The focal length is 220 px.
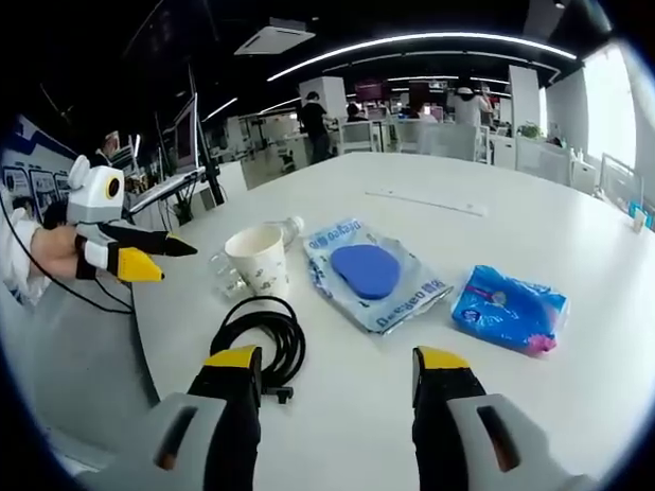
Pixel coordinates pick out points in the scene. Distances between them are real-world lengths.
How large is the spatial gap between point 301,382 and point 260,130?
5.512 metres

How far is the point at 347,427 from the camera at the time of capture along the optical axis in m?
0.130

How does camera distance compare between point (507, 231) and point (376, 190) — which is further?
point (376, 190)

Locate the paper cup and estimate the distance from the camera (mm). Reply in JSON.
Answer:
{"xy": [254, 261], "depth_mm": 223}

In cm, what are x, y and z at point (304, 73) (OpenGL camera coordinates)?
(-59.1, 418.8, -423.3)

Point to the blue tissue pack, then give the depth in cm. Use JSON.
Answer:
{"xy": [510, 310], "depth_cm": 17.2}

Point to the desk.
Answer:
(579, 237)

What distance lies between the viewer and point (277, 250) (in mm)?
233

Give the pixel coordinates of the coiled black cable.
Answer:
(259, 342)

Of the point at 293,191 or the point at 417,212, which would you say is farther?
the point at 293,191

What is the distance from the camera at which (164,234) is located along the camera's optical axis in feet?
0.755

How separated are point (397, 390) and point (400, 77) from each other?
574.1cm

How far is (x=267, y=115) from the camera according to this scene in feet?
15.057

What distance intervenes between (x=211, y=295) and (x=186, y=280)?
9.3cm

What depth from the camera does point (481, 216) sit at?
0.371 meters

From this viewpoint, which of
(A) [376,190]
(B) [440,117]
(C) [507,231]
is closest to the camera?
(C) [507,231]

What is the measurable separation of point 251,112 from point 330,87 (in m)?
1.928

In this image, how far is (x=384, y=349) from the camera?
0.189m

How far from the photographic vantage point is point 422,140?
1.352m

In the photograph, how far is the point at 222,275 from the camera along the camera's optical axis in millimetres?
309

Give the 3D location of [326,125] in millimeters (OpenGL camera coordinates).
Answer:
(-21, 1980, -3310)
